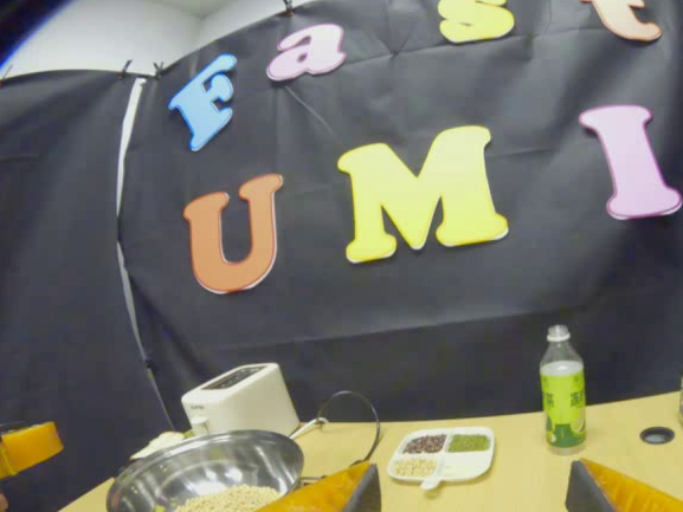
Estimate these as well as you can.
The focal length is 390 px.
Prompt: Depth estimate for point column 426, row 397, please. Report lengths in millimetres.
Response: About 765 millimetres.

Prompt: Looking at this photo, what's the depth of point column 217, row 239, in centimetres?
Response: About 97.6 centimetres.

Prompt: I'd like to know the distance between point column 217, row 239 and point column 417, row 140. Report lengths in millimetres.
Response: About 564 millimetres.

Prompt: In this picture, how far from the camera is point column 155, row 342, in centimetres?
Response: About 100.5 centimetres.

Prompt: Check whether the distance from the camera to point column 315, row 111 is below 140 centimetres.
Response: Yes.

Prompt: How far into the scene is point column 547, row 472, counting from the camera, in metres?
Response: About 0.364 metres.

